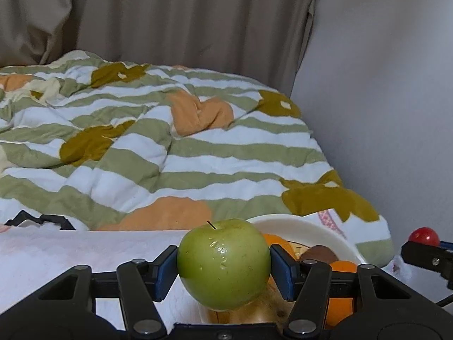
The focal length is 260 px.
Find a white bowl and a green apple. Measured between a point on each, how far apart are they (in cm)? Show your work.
White bowl: pixel (296, 229), depth ≈ 29.8 cm
Green apple: pixel (224, 258), depth ≈ 12.3 cm
Difference in the image plane ≈ 8.5 cm
Depth difference = 29.8 - 12.3 = 17.5 cm
Total distance = √(difference in the image plane² + depth difference²) = √(8.5² + 17.5²) = 19.5 cm
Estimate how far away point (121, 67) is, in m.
0.958
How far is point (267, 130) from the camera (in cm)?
81.4
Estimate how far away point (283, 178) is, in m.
0.660
